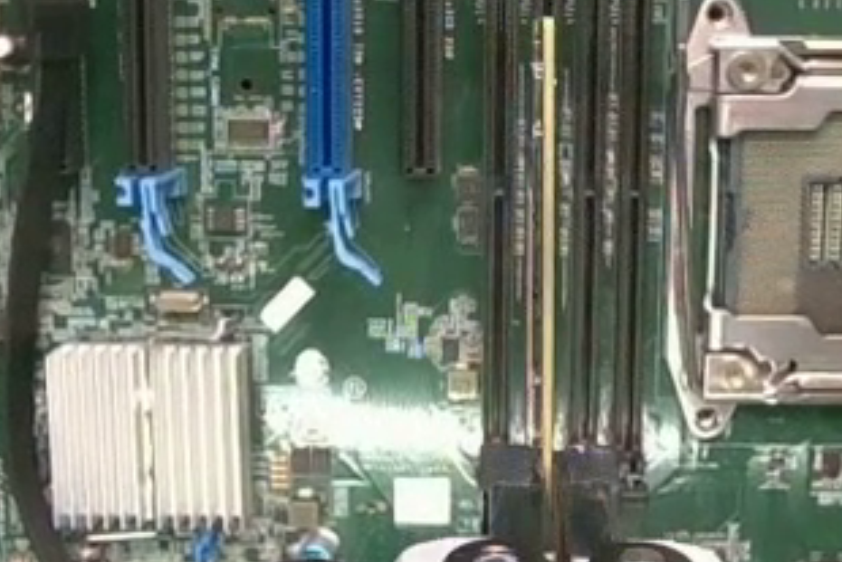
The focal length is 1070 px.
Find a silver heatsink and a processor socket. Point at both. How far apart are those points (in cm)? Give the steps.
Silver heatsink: at (145, 419), depth ≈ 24.5 cm
Processor socket: at (835, 175), depth ≈ 24.2 cm
Difference in the image plane ≈ 16.7 cm
Depth difference = 24.5 - 24.2 = 0.3 cm
Straight-line distance = √(difference in the image plane² + depth difference²) = √(16.7² + 0.3²) = 16.7 cm
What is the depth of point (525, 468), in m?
0.149
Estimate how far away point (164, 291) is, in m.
0.248
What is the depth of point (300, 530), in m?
0.254
